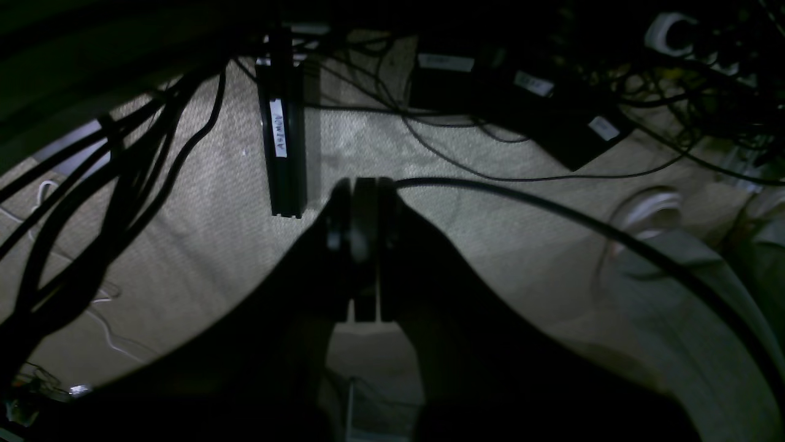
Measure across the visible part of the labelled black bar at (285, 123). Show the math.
Physical size ≈ 6.8 cm
Edge pixels: (261, 124), (303, 123)
Apparent size = √((303 - 261)² + (124 - 123)²) = 42 px
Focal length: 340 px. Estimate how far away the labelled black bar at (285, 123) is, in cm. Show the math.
Distance = focal length · physical size / apparent size = 340 · 6.8 / 42 = 55.0 cm
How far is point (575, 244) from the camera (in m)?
0.770
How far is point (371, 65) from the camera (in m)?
0.544
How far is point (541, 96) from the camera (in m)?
0.526
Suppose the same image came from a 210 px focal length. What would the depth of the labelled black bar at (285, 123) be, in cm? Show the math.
Distance = focal length · physical size / apparent size = 210 · 6.8 / 42 = 34.0 cm
